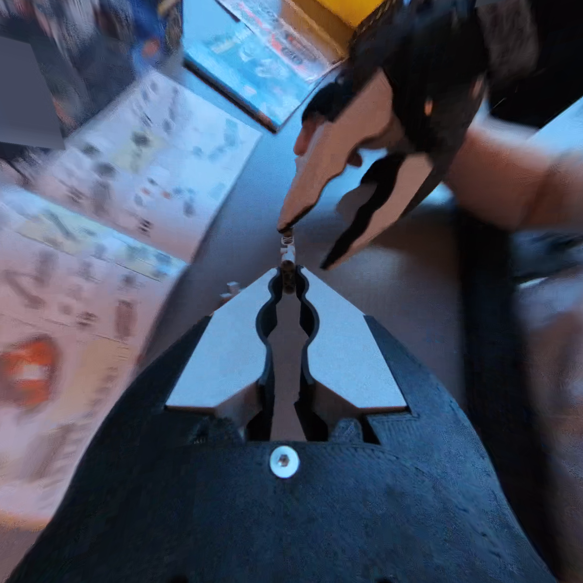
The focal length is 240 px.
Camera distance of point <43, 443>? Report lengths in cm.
15.1 cm
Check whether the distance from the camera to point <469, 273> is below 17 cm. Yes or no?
no
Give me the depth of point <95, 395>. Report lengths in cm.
16.5 cm
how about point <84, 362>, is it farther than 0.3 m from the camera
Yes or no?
no
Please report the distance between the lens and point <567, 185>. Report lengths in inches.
10.5 in
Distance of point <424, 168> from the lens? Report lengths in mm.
164 mm
